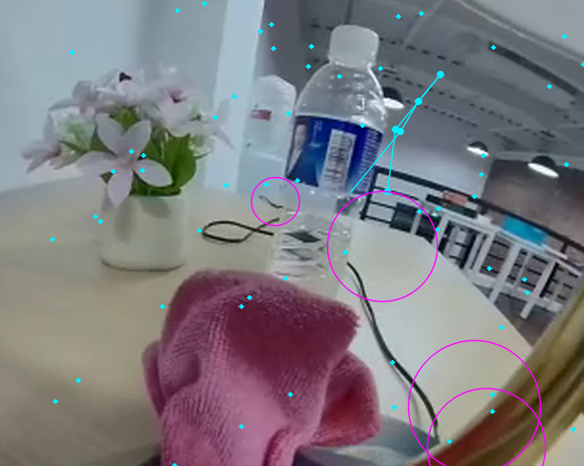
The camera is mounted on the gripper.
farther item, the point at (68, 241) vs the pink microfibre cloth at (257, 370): The point at (68, 241)
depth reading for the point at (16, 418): 8.6 cm
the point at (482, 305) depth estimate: 42.3 cm
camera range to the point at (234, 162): 158.8 cm
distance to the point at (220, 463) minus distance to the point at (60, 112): -15.7 cm
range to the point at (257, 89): 175.2 cm
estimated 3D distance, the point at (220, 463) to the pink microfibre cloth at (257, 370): 2.8 cm
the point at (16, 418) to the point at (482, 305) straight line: 55.9 cm
